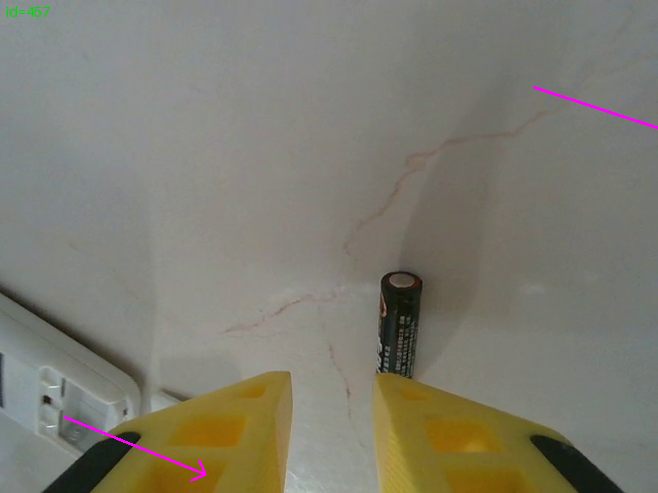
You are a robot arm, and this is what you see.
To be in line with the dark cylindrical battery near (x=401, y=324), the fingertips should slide 1.7 cm right.
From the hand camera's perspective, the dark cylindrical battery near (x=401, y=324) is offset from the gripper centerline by 1.0 cm up.
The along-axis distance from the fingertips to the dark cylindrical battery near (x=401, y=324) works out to 1.2 cm.
